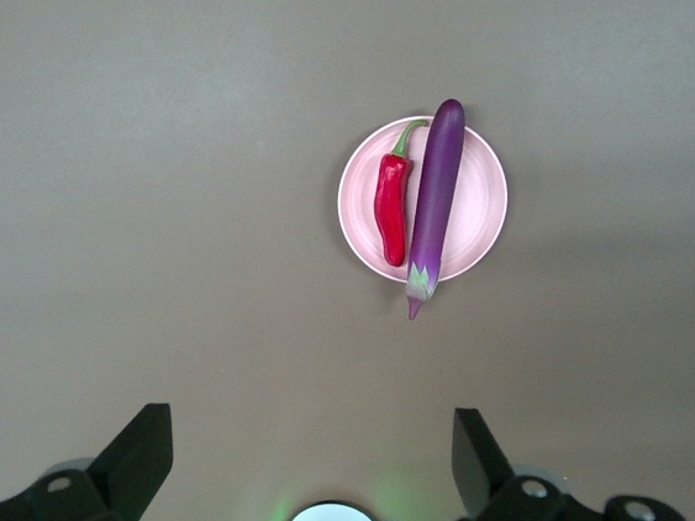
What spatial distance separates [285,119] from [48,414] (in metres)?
0.55

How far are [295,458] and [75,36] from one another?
619 millimetres

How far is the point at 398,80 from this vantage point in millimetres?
553

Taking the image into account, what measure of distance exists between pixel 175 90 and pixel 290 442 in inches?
19.51

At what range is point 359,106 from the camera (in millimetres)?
562

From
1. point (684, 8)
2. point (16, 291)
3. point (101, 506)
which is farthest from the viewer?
point (16, 291)

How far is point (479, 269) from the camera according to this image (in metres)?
0.61

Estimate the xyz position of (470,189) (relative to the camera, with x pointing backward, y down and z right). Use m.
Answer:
(-0.573, -0.085, 0.148)

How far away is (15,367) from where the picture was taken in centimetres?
67.3

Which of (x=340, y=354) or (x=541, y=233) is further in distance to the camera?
(x=340, y=354)

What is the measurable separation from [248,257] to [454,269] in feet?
0.86

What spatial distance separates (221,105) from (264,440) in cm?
46.1

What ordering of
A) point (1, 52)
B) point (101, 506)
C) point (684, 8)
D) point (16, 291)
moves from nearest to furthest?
1. point (101, 506)
2. point (684, 8)
3. point (1, 52)
4. point (16, 291)

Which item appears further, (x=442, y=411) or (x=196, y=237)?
(x=442, y=411)

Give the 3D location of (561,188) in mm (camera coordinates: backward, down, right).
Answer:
(-575, -87, 257)

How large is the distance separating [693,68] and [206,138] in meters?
0.56

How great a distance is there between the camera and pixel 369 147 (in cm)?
55.9

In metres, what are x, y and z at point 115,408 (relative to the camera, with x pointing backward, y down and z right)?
(-0.684, 0.213, -0.334)

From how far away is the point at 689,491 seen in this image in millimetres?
678

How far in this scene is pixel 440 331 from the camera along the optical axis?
63.2 centimetres

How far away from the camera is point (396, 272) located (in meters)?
0.59

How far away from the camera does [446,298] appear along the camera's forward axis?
619mm
